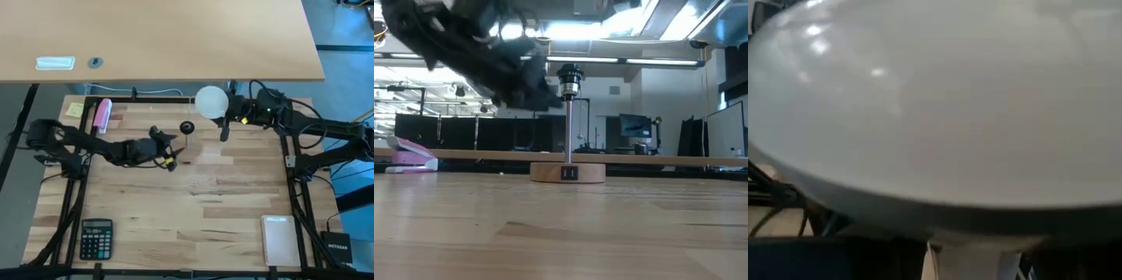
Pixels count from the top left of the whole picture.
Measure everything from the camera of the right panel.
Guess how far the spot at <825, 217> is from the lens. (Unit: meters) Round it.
approximately 0.30 m

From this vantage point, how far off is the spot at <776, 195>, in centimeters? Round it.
approximately 64 cm

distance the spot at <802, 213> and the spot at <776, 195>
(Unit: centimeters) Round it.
approximately 8 cm

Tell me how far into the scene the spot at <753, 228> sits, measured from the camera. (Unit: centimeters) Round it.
approximately 56 cm

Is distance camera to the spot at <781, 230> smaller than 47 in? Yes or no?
yes

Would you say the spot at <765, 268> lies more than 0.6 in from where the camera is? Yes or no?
yes

